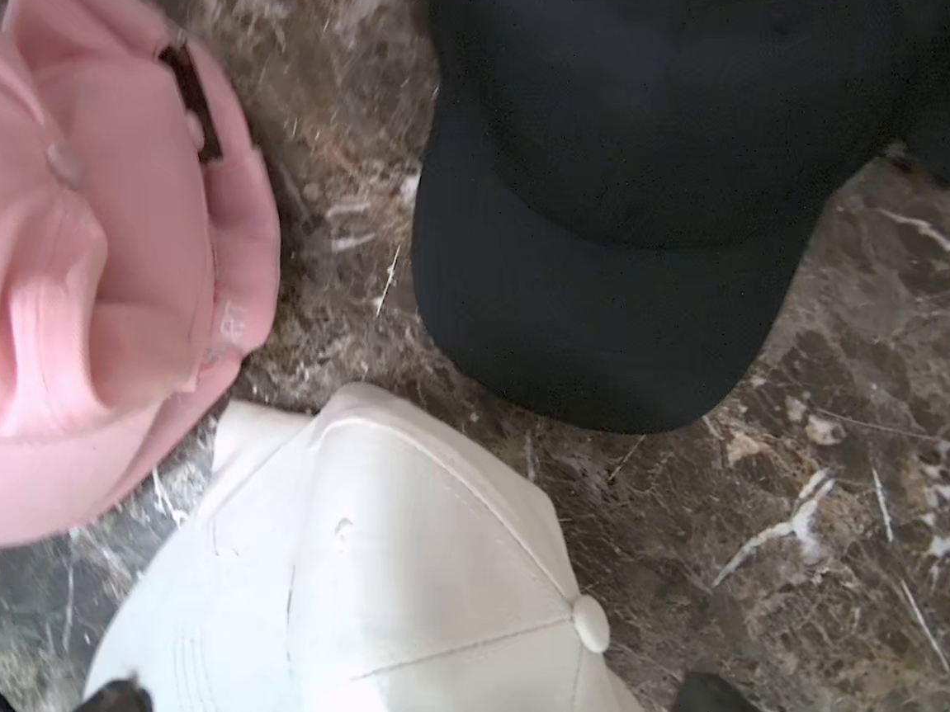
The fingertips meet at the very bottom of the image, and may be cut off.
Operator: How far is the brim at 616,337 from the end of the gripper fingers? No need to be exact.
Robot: About 0.19 m from the brim at 616,337.
